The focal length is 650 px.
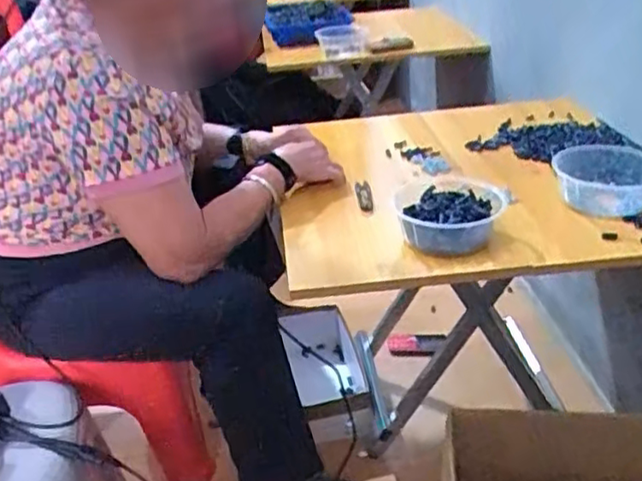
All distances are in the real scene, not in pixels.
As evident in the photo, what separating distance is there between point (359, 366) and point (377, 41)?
95.0cm

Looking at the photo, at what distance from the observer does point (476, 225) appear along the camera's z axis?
2.753 feet

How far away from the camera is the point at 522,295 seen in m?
1.605

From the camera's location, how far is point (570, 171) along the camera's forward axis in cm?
95.2

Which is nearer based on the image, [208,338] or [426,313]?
[208,338]

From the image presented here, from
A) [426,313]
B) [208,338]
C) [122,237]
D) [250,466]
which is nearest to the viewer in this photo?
[122,237]

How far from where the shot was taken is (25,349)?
1.059 metres

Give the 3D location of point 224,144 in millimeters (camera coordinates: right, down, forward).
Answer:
(-193, -191, 1303)

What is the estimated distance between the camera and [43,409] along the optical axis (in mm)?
1002

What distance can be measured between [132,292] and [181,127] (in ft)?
0.883

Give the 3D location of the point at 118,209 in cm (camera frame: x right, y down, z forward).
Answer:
(-29.2, -4.4, 93.6)

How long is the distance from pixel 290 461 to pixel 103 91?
0.747 m

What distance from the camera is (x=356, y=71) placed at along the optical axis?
2355 millimetres

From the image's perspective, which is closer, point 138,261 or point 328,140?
point 138,261

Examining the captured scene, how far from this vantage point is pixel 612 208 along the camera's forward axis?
90.8 centimetres

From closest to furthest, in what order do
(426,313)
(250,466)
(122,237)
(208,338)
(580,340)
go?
1. (122,237)
2. (208,338)
3. (250,466)
4. (580,340)
5. (426,313)

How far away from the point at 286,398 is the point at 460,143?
0.559 m

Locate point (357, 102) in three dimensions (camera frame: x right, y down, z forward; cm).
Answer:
(14.8, -55.9, 264.8)

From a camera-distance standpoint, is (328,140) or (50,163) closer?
(50,163)

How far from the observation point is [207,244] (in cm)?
96.6

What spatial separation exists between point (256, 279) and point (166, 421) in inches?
12.53

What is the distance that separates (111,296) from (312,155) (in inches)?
15.45

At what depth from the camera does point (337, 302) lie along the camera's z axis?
1.499m
